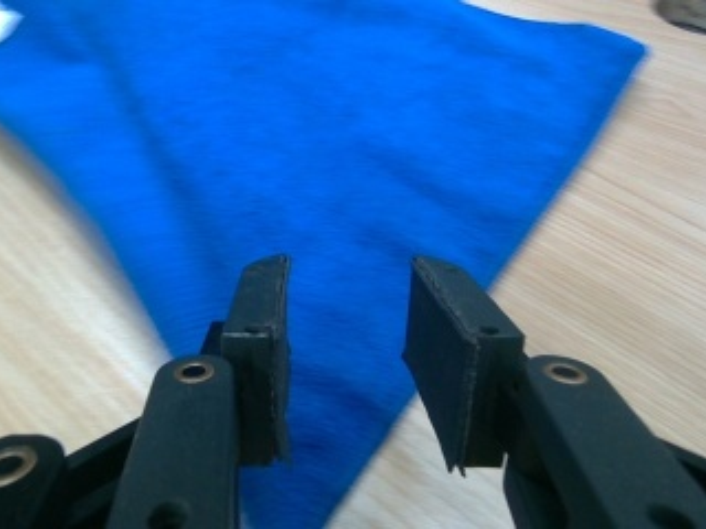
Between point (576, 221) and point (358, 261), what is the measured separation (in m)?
0.083

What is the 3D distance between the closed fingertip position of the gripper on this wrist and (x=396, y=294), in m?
0.050

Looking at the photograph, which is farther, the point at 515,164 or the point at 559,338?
the point at 515,164

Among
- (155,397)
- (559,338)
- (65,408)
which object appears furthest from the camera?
(559,338)

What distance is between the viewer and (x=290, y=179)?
18.8cm

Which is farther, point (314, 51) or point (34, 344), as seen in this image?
point (314, 51)

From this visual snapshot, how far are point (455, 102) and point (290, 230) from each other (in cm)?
10.3

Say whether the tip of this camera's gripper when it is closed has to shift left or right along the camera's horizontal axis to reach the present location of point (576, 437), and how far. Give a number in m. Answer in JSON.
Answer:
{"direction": "right", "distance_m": 0.028}

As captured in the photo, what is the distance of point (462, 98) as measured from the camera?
0.732 feet

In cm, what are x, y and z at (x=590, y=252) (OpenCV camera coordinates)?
(8.3, -0.4, 17.6)

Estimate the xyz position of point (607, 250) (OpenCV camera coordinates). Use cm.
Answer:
(8.9, -0.5, 17.7)

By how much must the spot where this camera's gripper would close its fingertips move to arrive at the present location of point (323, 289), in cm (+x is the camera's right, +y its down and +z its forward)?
(-0.8, 0.0, 4.7)

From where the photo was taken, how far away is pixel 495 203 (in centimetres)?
18.5

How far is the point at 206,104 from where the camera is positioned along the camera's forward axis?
21.1 cm

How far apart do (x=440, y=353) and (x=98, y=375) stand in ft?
0.351

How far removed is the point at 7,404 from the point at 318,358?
0.093m

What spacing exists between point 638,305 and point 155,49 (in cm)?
24.2

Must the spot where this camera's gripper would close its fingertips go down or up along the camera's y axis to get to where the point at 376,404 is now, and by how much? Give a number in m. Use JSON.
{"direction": "down", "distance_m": 0.032}

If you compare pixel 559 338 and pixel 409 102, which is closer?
pixel 559 338

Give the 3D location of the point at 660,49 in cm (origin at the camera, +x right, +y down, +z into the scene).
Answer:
(15.4, -10.9, 25.7)

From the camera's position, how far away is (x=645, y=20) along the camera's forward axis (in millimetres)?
273

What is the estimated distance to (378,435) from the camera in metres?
0.134

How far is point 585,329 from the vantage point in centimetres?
15.7

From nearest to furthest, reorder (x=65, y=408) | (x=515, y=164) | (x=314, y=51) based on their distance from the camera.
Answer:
(x=65, y=408) < (x=515, y=164) < (x=314, y=51)

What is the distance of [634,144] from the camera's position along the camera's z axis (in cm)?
21.2

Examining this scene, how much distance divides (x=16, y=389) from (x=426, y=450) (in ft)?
0.397

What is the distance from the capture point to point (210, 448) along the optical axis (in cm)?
5.3
